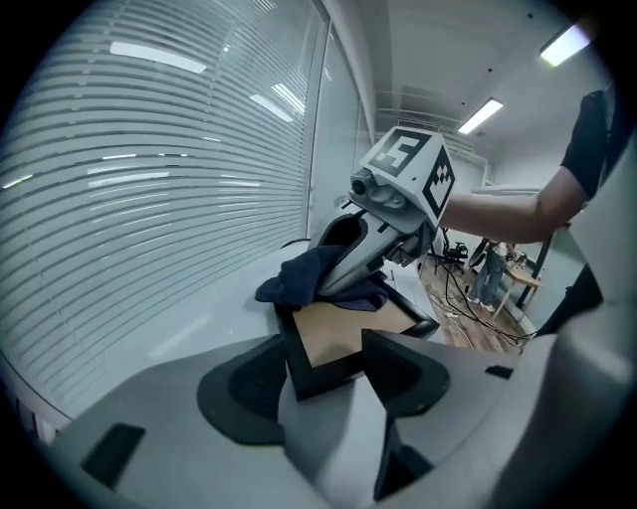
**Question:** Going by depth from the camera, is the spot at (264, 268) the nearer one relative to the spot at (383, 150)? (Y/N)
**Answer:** N

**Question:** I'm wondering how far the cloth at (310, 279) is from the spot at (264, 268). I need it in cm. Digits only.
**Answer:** 14.3

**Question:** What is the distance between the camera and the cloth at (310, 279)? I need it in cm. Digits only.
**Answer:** 13.5

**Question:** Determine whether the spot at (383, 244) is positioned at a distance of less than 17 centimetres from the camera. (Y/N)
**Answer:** Y

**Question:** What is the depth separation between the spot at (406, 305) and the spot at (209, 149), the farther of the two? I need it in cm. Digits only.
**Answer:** 14.0

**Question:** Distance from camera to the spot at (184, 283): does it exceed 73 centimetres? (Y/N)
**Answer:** N

